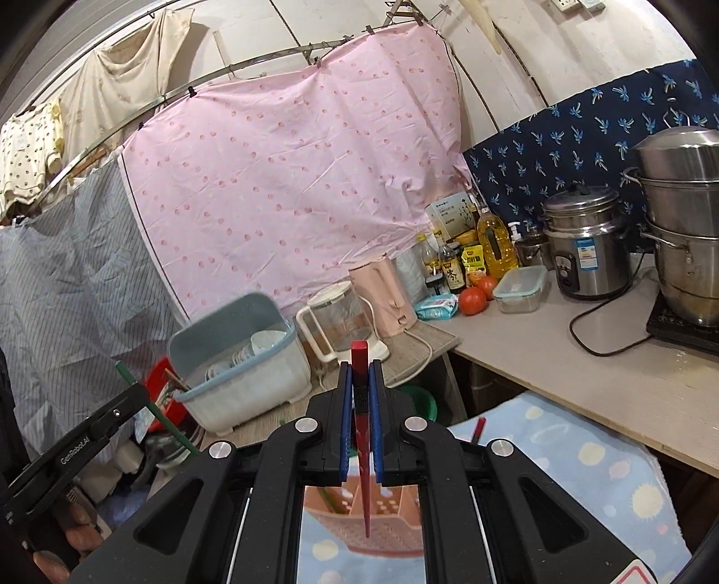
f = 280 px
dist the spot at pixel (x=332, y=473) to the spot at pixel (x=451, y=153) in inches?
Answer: 49.6
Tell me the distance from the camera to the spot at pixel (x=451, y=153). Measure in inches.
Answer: 41.0
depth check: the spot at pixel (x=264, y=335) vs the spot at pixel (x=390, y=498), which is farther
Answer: spot at pixel (x=264, y=335)
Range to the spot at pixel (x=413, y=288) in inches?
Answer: 42.1
